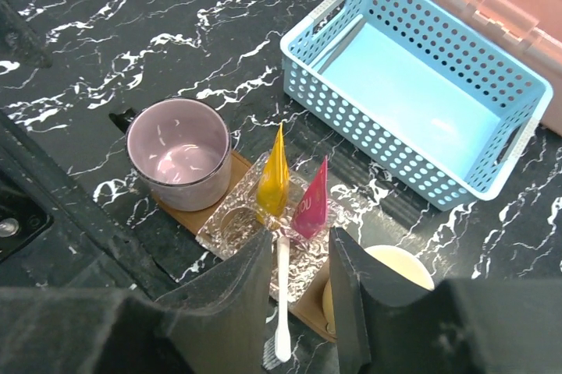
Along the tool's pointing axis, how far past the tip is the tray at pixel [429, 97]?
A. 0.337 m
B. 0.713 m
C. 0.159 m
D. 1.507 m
A
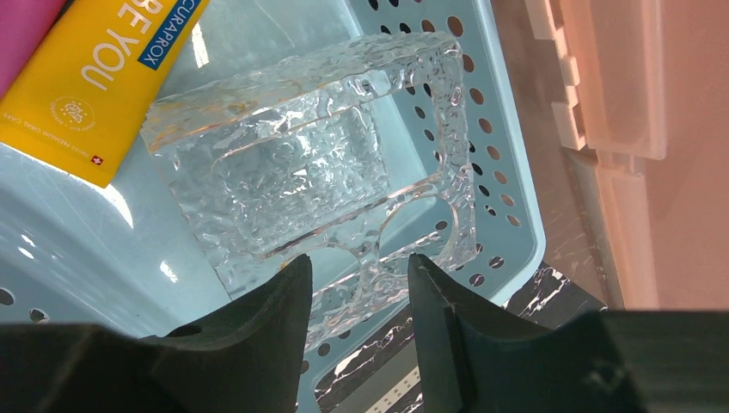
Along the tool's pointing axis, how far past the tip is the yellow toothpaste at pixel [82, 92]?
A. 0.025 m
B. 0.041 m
B
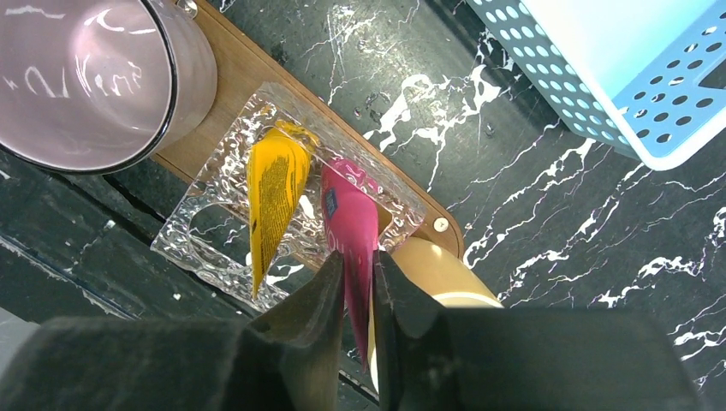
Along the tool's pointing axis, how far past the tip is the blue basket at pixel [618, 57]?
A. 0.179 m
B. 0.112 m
A
